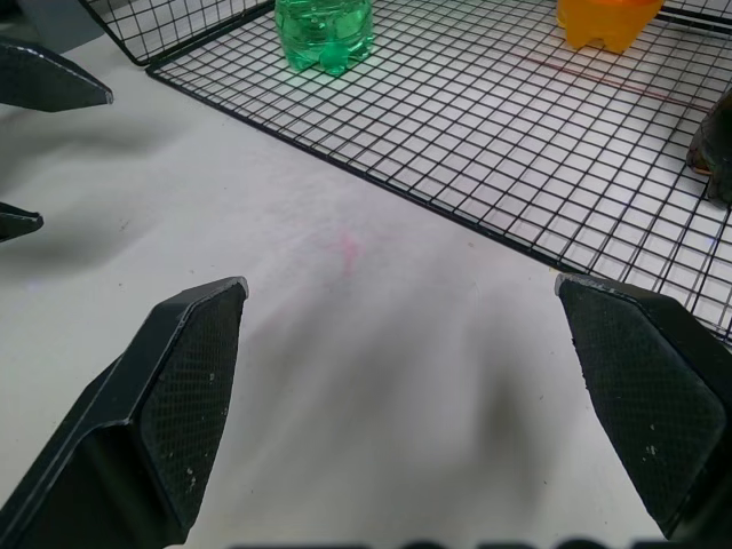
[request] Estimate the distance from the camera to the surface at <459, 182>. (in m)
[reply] approximately 0.224 m
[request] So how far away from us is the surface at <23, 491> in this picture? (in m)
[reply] approximately 0.052 m
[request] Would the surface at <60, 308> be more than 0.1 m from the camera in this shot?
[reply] yes
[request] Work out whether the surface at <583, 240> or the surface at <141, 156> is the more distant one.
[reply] the surface at <141, 156>
